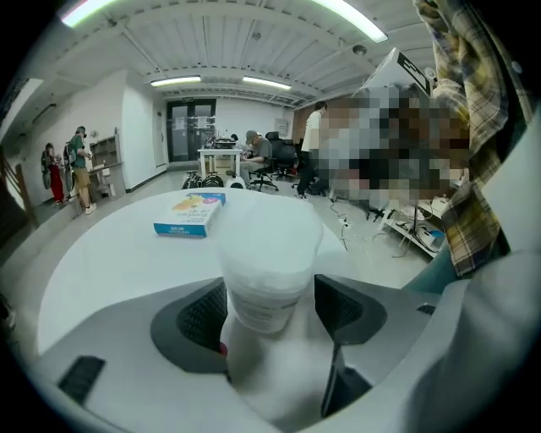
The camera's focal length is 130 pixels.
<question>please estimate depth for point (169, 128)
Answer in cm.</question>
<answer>Around 340.4 cm.</answer>
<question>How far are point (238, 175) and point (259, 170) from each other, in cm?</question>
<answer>About 54.0 cm apart.</answer>
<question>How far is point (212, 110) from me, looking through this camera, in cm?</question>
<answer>Depth: 363.2 cm.</answer>
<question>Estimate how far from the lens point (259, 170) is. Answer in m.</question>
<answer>Roughly 2.230 m.</answer>
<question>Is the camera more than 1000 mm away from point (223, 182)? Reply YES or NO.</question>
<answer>YES</answer>
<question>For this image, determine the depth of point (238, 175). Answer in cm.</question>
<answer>The depth is 181.5 cm.</answer>
